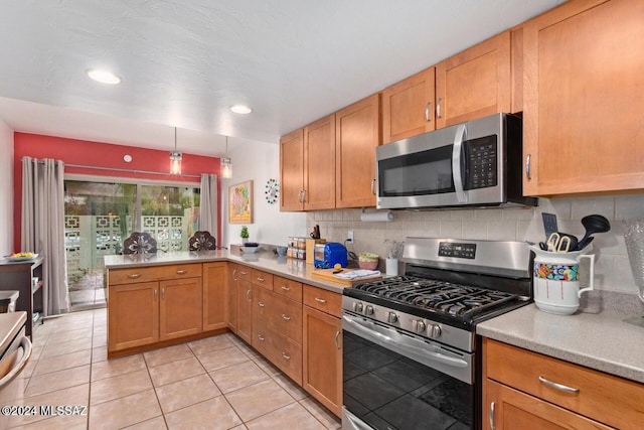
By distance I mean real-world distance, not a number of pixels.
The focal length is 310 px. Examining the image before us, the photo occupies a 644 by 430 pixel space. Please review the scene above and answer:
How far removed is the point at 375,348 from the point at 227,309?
2290 millimetres

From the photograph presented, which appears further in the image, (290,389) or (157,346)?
(157,346)

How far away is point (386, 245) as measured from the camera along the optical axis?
2264mm

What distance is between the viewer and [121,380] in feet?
8.23

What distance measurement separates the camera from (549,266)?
1292 millimetres

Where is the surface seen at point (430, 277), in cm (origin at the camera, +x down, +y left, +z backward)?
(39, -67, -195)

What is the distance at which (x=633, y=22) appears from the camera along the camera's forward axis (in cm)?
111

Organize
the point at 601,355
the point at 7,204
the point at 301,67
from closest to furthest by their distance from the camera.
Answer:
the point at 601,355
the point at 301,67
the point at 7,204

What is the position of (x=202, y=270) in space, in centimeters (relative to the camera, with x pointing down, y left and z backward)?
(59, 127, -334)

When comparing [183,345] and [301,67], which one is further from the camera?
[183,345]

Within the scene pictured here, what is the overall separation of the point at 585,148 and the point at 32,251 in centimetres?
565

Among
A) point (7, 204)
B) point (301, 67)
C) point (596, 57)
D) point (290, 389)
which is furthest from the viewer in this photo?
point (7, 204)

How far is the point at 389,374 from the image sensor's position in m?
1.54

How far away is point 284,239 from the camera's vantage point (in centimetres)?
377

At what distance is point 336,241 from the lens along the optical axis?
2.91 m

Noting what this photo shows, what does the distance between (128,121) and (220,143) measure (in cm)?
136

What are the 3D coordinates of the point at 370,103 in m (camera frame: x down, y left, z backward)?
(-0.76, -0.33, -2.14)

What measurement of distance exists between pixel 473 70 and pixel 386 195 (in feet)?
2.65

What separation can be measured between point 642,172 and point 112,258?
4.09 m

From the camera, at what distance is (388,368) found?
60.7 inches

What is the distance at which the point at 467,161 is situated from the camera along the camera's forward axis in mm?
1543

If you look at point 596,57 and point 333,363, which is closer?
point 596,57

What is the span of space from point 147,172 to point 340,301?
14.7 ft
